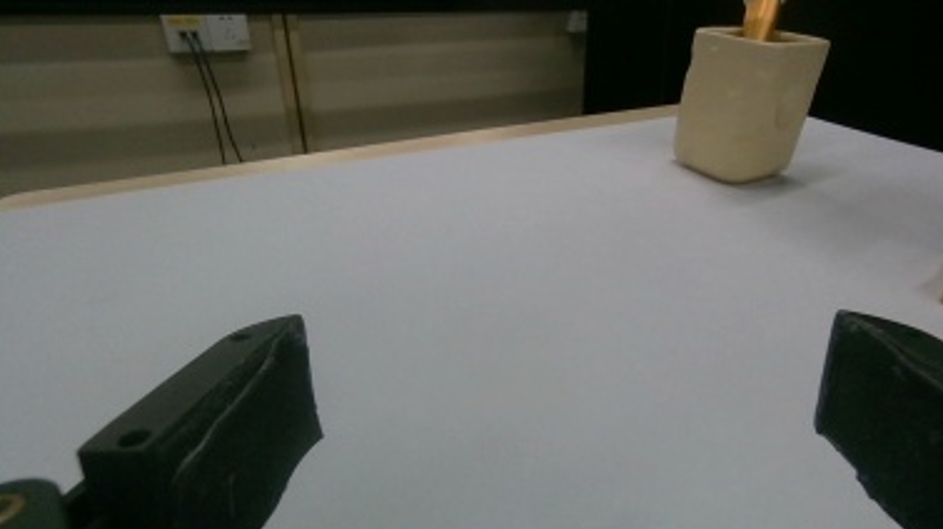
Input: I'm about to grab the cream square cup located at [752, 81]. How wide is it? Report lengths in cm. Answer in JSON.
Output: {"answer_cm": 9.5}
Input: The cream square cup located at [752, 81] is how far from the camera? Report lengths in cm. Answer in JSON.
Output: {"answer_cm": 39.8}
